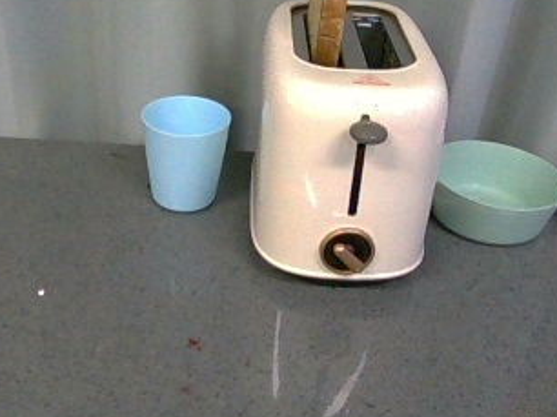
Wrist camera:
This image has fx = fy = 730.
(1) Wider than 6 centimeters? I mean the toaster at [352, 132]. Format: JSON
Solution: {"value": true}
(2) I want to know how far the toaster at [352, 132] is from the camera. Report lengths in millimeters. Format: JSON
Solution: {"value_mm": 461}
